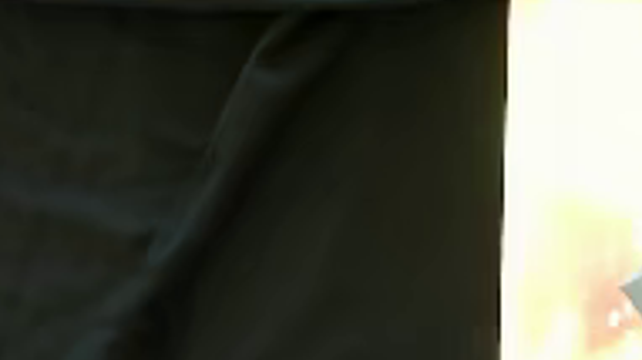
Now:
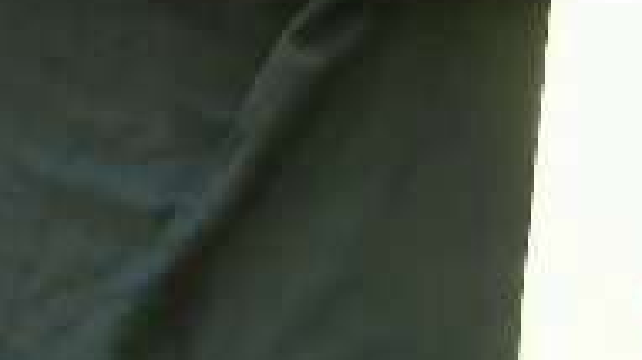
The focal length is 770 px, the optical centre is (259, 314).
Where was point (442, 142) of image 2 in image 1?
[409, 156]
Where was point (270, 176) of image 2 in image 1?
[245, 198]
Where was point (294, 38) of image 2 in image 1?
[259, 64]
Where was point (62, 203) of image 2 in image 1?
[43, 234]
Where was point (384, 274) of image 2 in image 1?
[362, 287]
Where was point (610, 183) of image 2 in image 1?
[572, 187]
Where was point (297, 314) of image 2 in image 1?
[279, 331]
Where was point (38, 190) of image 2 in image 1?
[19, 222]
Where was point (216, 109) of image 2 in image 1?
[189, 135]
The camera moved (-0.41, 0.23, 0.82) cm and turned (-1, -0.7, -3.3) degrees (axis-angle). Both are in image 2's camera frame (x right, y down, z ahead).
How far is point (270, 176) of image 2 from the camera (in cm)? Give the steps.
Same point in image 1: (245, 198)
Lens distortion: small
Without the rotation = (245, 198) rotated by (1, 0.7, 3.3) degrees = (261, 184)
Parallax in x = 261 - 270 = -9 px, too small to triangulate
Depth ≈ 42.3 cm
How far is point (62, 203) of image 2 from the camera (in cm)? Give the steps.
Same point in image 1: (43, 234)
Lens distortion: small
Without the rotation = (43, 234) rotated by (1, 0.7, 3.3) degrees = (58, 209)
Parallax in y = 209 - 203 = 6 px, too small to triangulate
Depth ≈ 49.9 cm
